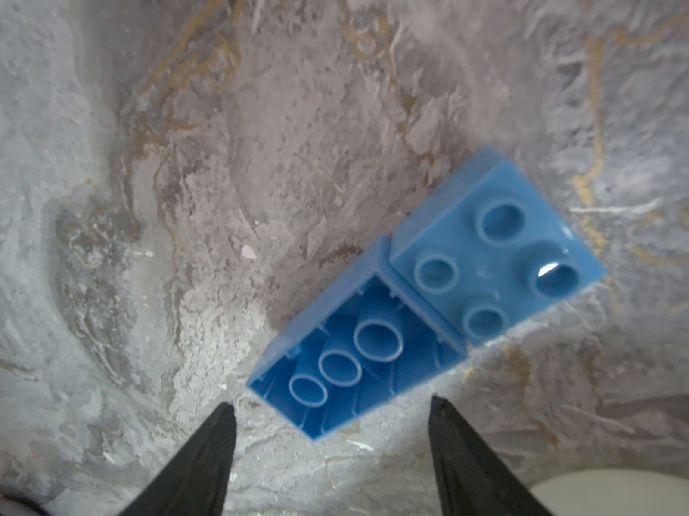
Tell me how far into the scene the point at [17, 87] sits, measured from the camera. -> Roughly 4 in.
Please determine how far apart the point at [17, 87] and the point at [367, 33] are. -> Roughly 5 in.
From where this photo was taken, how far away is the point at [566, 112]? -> Roughly 3 in.
